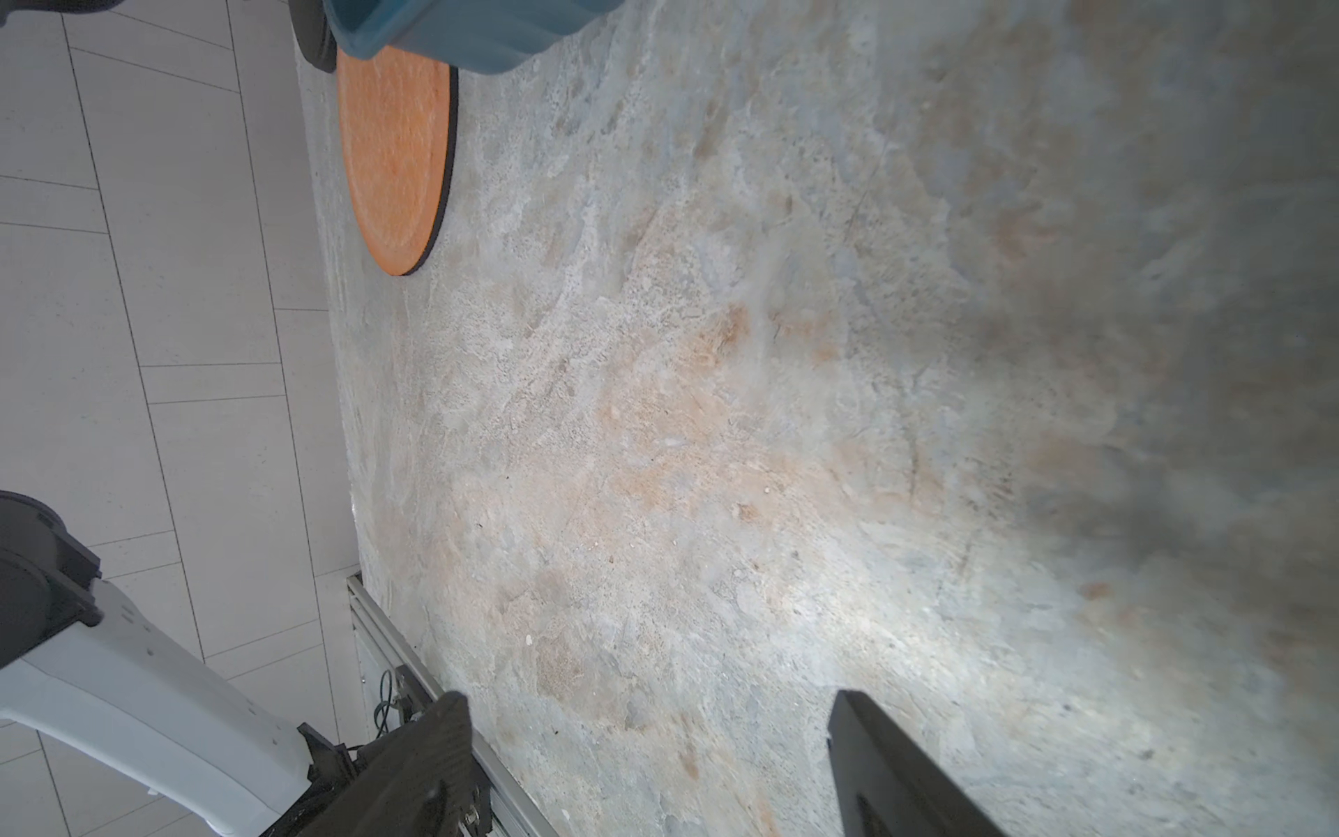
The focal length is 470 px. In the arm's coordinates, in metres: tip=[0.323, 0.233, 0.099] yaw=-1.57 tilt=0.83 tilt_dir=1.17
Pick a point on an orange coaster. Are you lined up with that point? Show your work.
Orange coaster: at (397, 91)
Spot straight below the gripper: (837, 574)
Error right in the image ≈ -0.313 m
Error up in the image ≈ 0.228 m
Image right, in the arm's axes = (cos(yaw), sin(yaw)) = (cos(-1.57), sin(-1.57)) = (0.001, -1.000)
Image up, in the arm's axes = (-sin(yaw), cos(yaw)) = (1.000, 0.001)
Move = error right * image right + error up * image up = -0.313 * (0.001, -1.000) + 0.228 * (1.000, 0.001) = (0.228, 0.313) m
Goal = tip + move = (0.323, 0.233) + (0.228, 0.313) = (0.551, 0.546) m
Distance to move = sqrt(0.228^2 + 0.313^2) = 0.387 m
Lined up (within 0.02 m)? 0.387 >= 0.02, so no
